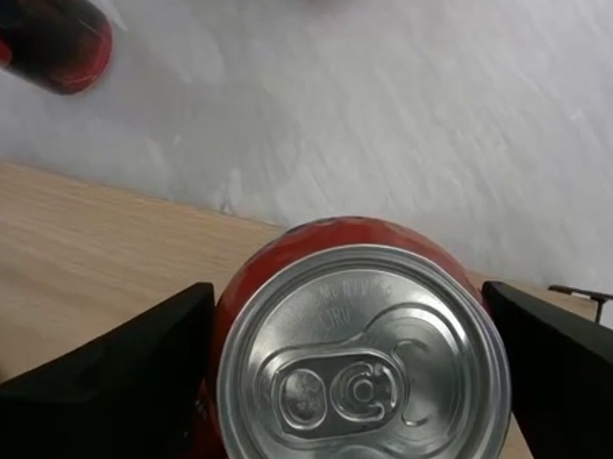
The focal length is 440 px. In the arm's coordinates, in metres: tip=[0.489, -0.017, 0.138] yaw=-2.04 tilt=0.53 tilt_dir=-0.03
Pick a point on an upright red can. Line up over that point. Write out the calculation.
Upright red can: pixel (358, 369)
Where the gripper would land: (341, 300)
Error right in the picture ≈ 0.008 m
Error up in the picture ≈ -0.011 m
Picture right, in the arm's axes = (cos(yaw), sin(yaw)) = (cos(-2.04), sin(-2.04)) = (-0.452, -0.892)
Picture up, in the arm's axes = (-sin(yaw), cos(yaw)) = (0.892, -0.452)
Move = error right * picture right + error up * picture up = 0.008 * (-0.452, -0.892) + (-0.011) * (0.892, -0.452) = (-0.013, -0.002) m
Target = tip + move = (0.489, -0.017) + (-0.013, -0.002) = (0.476, -0.019) m
Length of the move = sqrt((-0.013)^2 + (-0.002)^2) = 0.013 m
Lined up to begin with (within 0.02 m)? 0.013 < 0.02, so yes
